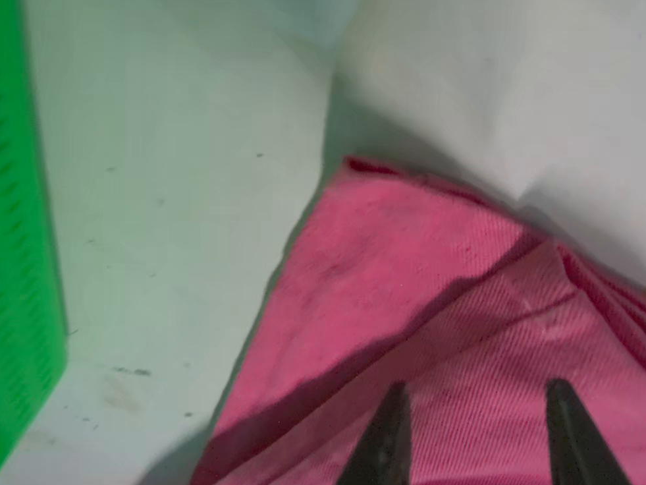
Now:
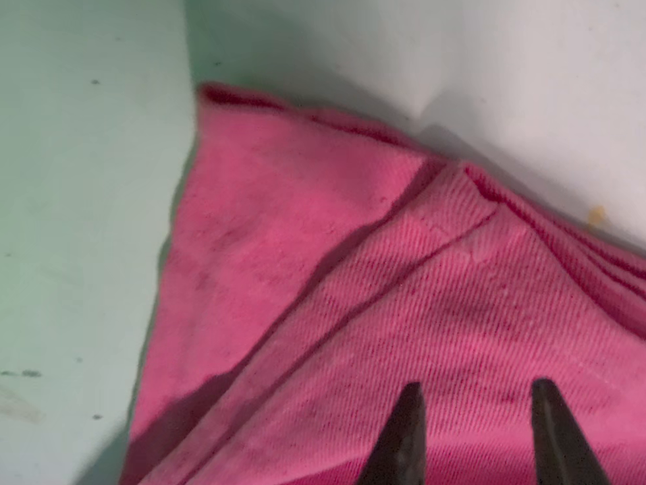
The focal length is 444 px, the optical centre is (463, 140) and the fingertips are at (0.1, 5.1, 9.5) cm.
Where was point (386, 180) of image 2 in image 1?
[480, 240]
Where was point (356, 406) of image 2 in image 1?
[432, 443]
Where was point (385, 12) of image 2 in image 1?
[499, 121]
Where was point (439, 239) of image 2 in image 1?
[526, 305]
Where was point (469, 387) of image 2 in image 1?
[535, 433]
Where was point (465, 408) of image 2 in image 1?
[529, 451]
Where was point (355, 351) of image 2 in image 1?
[435, 394]
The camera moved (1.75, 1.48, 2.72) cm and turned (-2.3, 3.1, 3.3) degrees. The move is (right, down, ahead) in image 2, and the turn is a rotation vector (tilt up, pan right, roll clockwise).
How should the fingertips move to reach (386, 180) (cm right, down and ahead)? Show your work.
Match in image 1: (480, 240)
Lens distortion: small
With the camera's turn undone = (480, 240) rotated by (2.3, -3.1, -3.3) degrees = (461, 221)
Parallax in x = 461 - 386 = 75 px
Pixels from centre = 461 - 463 = -2 px
Depth = (focal length * move right - pixels from centre * move ahead) / parallax = (444 * 1.75 - (-2) * 2.72) / 75 = (777 - (-5.44)) / 75 = 782.44 / 75 = 10.4 cm
Right of the camera = (x - centre x) * depth / focal length = (386 - 463) * 10.4 / 444 = -1.8 cm
Down from the camera = (y - centre y) * depth / focal length = (180 - 140) * 10.4 / 444 = 0.9 cm
From the fingertips = (right, down, depth) - fingertips = (-1.8, 0.9, 10.4) - (0.1, 5.1, 9.5) = (-1.9, -4.2, 0.9) cm
Is that point where the fingertips would close? no
